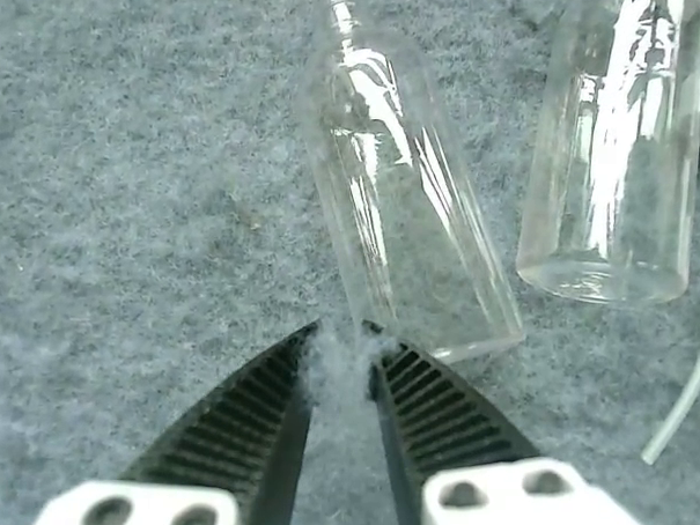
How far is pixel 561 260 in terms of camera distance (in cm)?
15.7

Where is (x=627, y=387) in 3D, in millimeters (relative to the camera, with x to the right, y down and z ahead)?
(82, 37, 153)

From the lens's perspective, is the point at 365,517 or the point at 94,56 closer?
the point at 365,517

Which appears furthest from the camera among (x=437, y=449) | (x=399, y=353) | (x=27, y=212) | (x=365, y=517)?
(x=27, y=212)

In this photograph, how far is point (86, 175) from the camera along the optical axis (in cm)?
17.1

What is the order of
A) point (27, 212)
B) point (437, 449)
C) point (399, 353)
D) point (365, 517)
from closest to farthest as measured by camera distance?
point (437, 449), point (399, 353), point (365, 517), point (27, 212)

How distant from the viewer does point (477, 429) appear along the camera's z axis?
0.092 meters

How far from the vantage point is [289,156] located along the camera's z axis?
6.77 inches

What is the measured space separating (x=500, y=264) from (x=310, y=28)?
4.13 inches

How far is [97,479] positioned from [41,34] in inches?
5.92

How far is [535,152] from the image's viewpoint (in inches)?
6.76

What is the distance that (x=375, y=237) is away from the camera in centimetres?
16.5

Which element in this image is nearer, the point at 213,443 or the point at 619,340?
the point at 213,443

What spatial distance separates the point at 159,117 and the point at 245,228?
1.95 inches

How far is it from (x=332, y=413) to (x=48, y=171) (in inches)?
4.73

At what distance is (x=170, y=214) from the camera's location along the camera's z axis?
16.7 cm

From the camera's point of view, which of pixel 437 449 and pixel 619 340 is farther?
pixel 619 340

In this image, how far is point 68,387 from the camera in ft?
0.509

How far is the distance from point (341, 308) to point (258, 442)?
71mm

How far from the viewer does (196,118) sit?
0.176m

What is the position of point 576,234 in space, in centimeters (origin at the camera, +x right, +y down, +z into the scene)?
(6.9, -0.9, 15.9)

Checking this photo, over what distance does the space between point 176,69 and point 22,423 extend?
121mm

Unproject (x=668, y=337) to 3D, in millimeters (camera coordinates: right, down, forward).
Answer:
(96, 22, 156)
